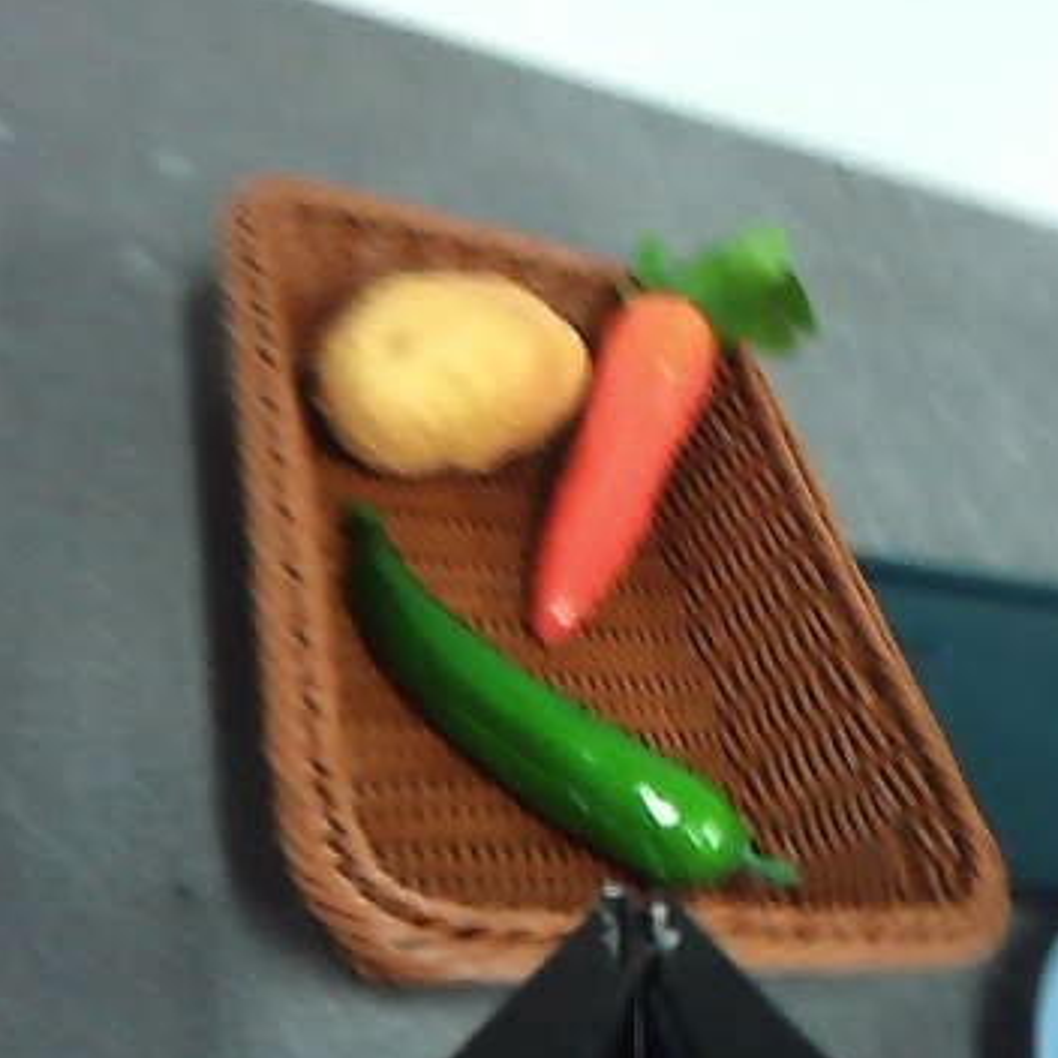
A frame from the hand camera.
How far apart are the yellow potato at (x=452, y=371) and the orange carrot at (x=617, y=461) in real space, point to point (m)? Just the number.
0.060
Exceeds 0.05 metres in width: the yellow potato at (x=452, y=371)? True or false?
true
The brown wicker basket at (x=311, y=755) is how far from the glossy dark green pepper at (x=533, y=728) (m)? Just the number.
0.080
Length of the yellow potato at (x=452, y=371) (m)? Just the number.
0.091
